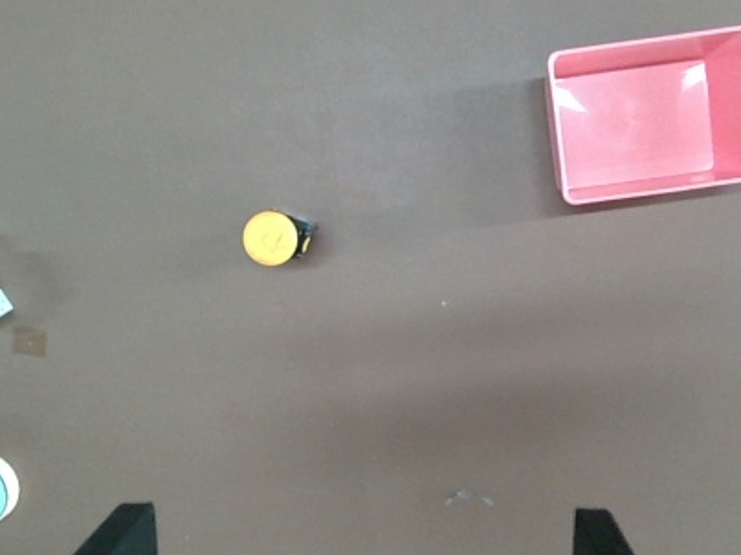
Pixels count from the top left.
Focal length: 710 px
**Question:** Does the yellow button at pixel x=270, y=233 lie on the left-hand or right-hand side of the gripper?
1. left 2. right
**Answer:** 1

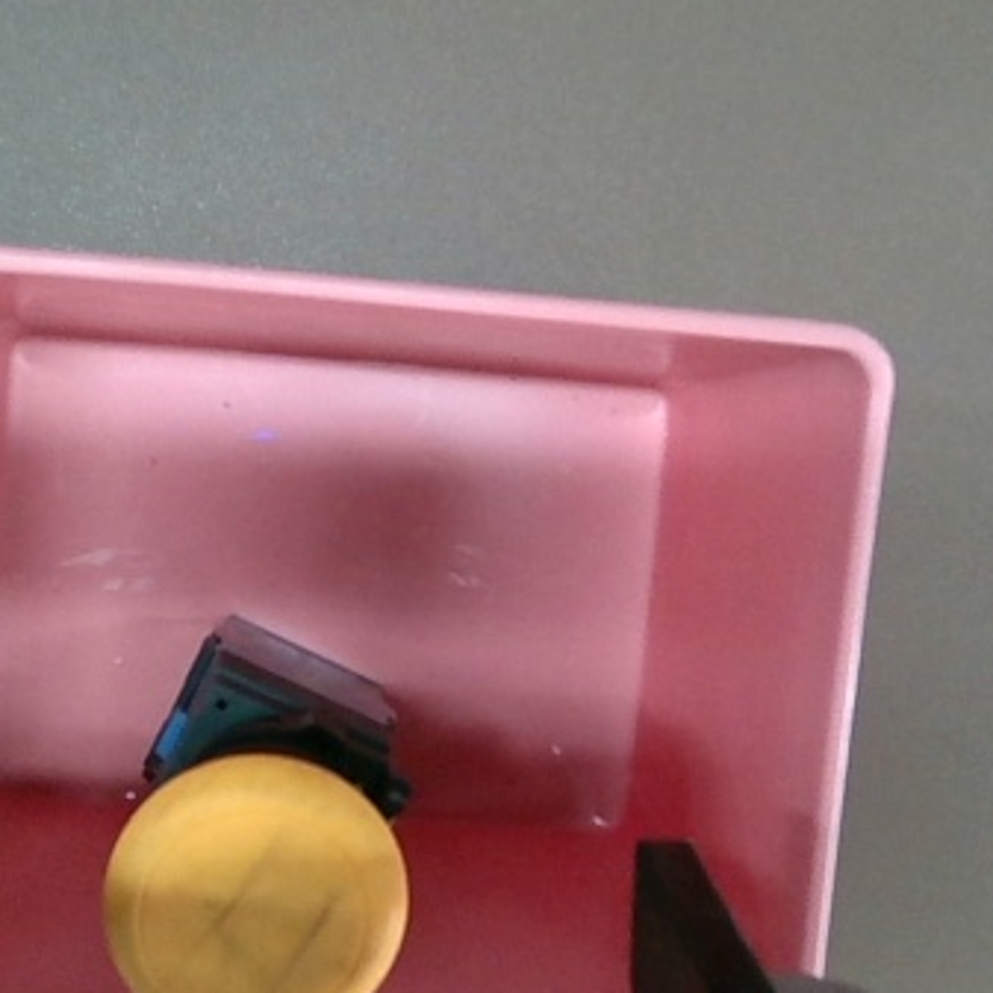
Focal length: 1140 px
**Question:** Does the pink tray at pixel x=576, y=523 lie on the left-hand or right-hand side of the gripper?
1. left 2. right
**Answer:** 2

